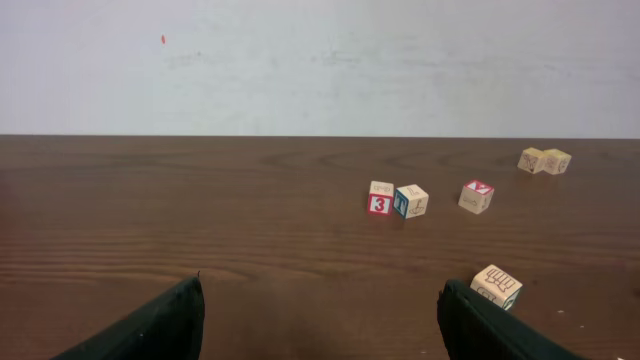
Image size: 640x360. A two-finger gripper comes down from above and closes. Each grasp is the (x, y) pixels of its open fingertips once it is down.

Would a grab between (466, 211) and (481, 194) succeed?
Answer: Yes

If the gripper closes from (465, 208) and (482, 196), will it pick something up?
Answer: Yes

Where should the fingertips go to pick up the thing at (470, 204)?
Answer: [[445, 194], [504, 211]]

